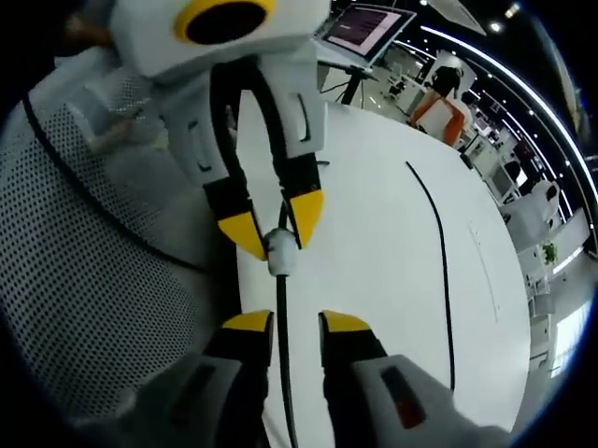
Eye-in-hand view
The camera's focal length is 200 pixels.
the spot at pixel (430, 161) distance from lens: 50.1 cm
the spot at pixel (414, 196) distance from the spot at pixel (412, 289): 21.0 cm
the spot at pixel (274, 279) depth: 20.7 cm
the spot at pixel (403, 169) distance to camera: 40.7 cm
